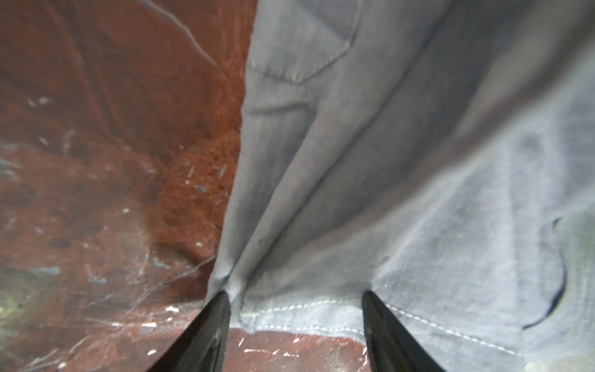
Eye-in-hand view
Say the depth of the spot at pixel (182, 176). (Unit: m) Somewhere near 0.07 metres.
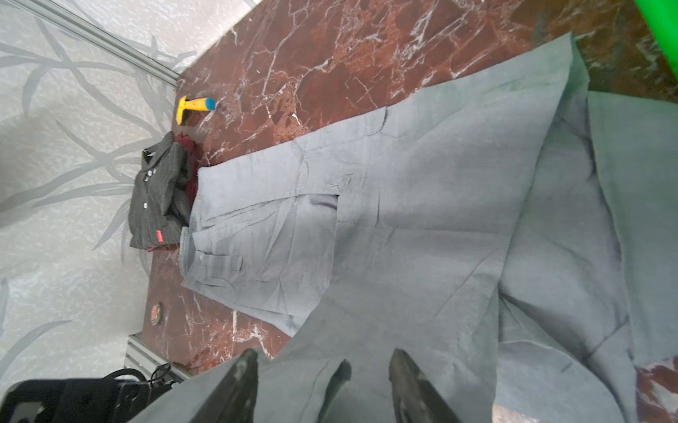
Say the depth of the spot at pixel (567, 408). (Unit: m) Somewhere near 0.19 metres.
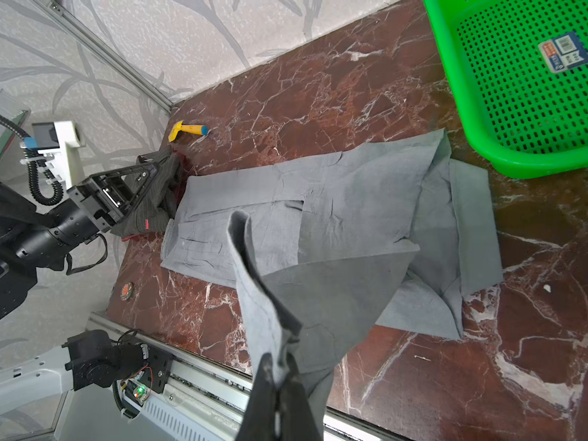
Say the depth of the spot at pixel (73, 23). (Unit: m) Somewhere near 0.67 metres.
